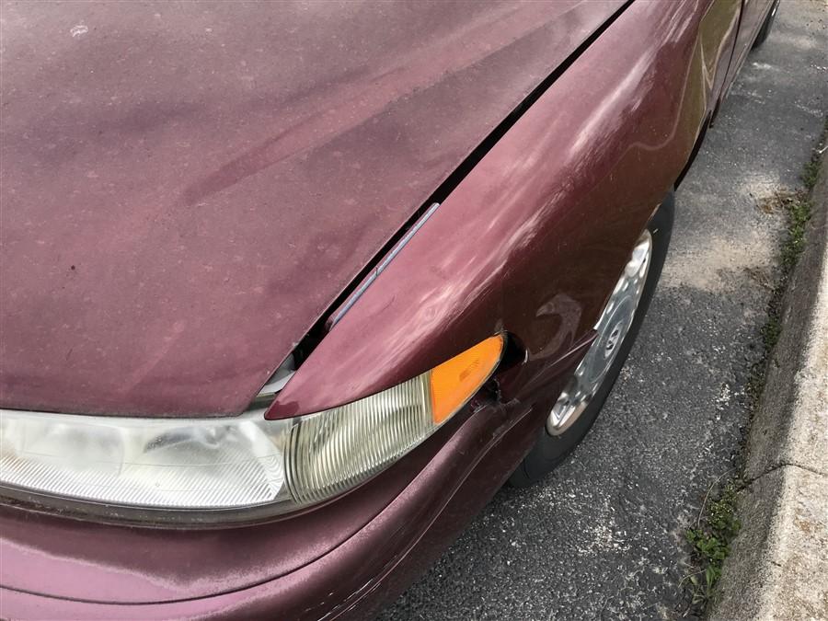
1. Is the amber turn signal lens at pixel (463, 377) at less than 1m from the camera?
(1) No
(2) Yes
1
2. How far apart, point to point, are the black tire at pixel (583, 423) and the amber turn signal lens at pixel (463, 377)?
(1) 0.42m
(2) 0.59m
2
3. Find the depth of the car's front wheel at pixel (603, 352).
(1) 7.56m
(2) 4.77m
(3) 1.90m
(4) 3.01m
3
